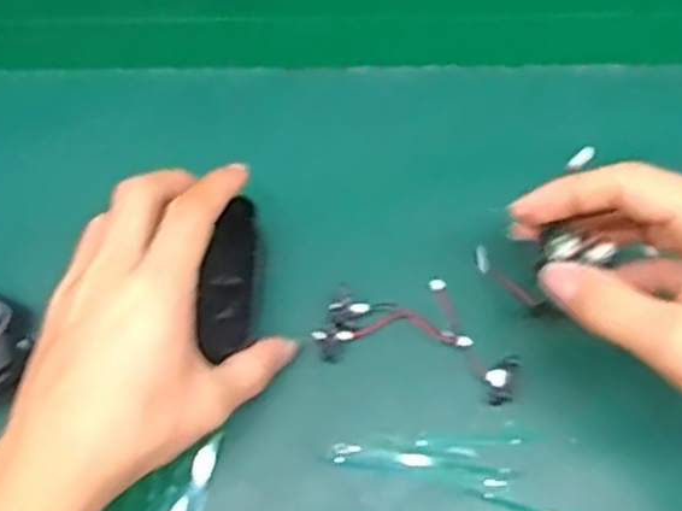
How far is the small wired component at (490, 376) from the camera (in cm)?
41.5
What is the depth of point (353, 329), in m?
0.410
